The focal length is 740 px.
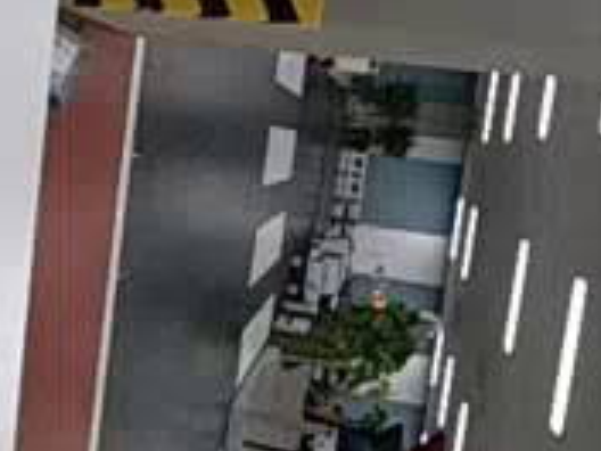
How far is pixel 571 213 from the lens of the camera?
679.1cm

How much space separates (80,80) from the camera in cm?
252.5

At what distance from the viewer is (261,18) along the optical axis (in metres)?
1.955

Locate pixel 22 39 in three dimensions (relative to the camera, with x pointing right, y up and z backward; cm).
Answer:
(-15.3, 10.2, -38.4)

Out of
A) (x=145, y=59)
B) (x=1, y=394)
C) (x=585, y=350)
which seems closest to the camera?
(x=1, y=394)

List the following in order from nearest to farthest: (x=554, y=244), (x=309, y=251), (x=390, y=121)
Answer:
(x=554, y=244)
(x=309, y=251)
(x=390, y=121)

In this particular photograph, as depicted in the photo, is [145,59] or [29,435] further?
[145,59]

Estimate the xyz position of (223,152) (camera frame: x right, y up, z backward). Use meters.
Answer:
(-0.523, 0.491, -4.888)

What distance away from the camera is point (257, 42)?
242.5 centimetres

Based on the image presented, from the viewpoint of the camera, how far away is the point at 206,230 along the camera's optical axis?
4.716 m

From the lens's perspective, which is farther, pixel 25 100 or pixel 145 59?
pixel 145 59

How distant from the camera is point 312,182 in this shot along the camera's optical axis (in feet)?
34.357

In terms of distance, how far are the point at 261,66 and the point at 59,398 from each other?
3.491 meters

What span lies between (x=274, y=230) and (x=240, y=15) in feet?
18.661

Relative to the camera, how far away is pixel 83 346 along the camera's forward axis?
2.980 m

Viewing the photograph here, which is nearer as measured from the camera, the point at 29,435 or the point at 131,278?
the point at 29,435

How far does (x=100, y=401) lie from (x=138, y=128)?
1.221 meters

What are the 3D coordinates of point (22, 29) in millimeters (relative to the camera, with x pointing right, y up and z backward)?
(-152, 107, -382)

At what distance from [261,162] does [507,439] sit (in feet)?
12.981

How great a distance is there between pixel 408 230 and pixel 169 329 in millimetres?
9932

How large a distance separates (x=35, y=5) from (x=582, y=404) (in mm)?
5937

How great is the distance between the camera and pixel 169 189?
149.09 inches

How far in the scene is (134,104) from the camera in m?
3.030
